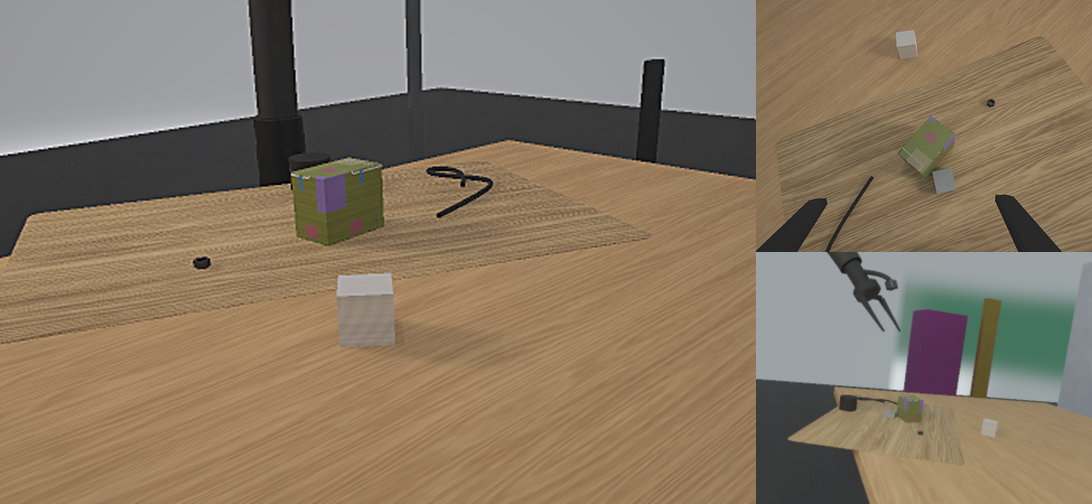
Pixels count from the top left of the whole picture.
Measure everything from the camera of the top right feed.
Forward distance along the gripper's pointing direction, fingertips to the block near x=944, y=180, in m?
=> 0.190 m
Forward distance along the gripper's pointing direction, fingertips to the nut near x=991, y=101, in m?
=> 0.287 m
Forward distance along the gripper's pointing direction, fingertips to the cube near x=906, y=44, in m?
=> 0.349 m
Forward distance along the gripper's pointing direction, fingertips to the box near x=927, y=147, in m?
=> 0.182 m
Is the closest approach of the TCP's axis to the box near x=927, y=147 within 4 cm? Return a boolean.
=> False
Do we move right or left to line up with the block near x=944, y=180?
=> Right
